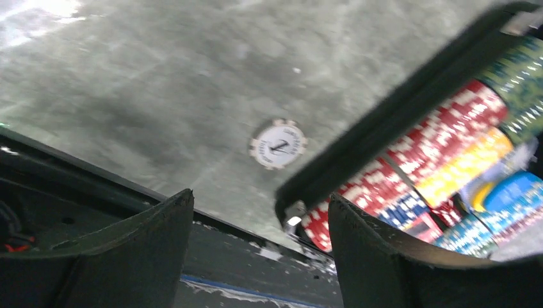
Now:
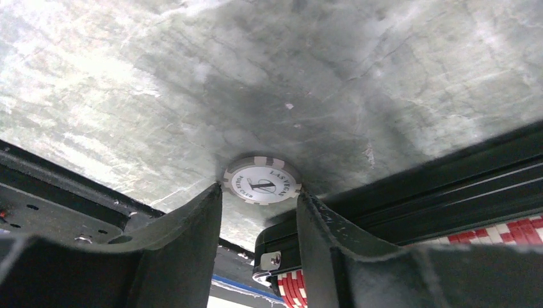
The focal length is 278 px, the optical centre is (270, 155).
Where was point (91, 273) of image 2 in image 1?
on the gripper
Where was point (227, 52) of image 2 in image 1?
[261, 34]
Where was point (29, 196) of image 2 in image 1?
[69, 205]
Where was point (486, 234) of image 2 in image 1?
[426, 124]
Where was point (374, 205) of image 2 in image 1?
[358, 138]
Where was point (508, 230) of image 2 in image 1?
[438, 118]
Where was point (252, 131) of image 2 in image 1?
[272, 96]
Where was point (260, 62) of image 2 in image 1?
[281, 38]
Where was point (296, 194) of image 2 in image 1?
[305, 149]
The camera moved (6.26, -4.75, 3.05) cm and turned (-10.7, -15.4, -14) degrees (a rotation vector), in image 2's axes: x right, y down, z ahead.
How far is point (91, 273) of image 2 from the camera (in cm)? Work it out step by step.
In image 1: it moves with the camera, so can't triangulate
Depth ≈ 4.3 cm
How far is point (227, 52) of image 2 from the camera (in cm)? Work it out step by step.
In image 1: (261, 34)
Lens distortion: small
With the camera's turn undone = (261, 34) rotated by (10.7, 15.4, 14) degrees = (382, -30)
Disparity in x = 382 - 227 = 155 px
Pixels from centre = 382 - 270 = 112 px
Depth = (focal length × move right - pixels from centre × move ahead) / disparity = (278 × 6.26 - 112 × 3.05) / 155 = (1740.28 - 341.6) / 155 = 1398.68 / 155 = 9.0 cm
